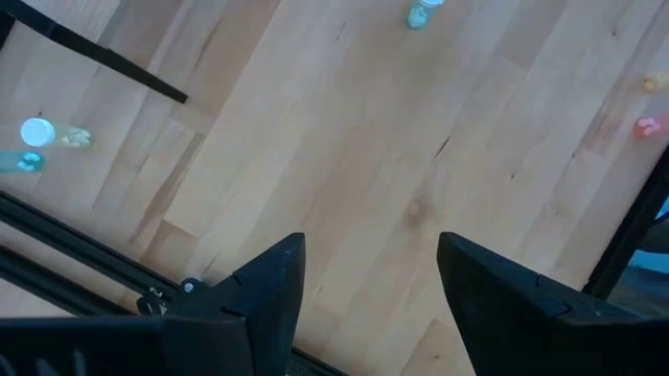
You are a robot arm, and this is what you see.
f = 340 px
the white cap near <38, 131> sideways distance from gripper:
left by 11.4 inches
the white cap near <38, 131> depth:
12.3 inches
